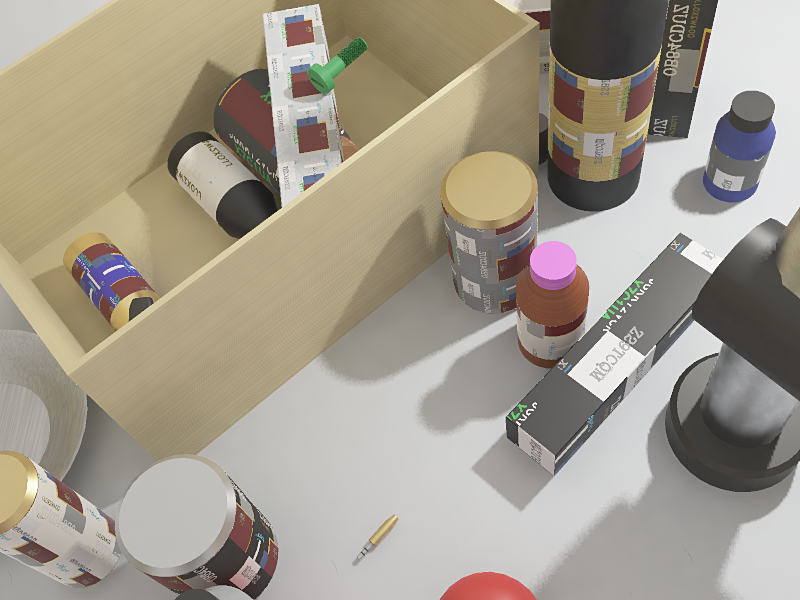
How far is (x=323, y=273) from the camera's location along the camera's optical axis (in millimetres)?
620

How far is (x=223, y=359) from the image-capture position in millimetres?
605

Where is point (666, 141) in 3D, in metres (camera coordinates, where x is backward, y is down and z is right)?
(-0.750, -0.134, 0.226)

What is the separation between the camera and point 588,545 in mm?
589

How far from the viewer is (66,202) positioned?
2.498 ft

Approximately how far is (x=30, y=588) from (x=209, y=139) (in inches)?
14.87

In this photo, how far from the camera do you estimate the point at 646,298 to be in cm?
63.3

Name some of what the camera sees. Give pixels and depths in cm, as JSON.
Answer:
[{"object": "bottle", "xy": [551, 304], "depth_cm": 58.7}]

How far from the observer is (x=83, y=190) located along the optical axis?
0.766 metres

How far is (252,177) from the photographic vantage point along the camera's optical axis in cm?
73.2

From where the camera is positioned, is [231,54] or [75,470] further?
[231,54]

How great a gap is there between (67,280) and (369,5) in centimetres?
35.4

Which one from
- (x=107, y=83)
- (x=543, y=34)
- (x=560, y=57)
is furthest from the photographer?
(x=543, y=34)

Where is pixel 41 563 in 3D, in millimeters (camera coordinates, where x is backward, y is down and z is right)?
(-560, 167, -227)

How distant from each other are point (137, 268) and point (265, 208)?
0.422 ft

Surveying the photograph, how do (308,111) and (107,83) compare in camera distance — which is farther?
(107,83)

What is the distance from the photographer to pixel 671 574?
0.573m

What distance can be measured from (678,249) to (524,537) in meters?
0.237
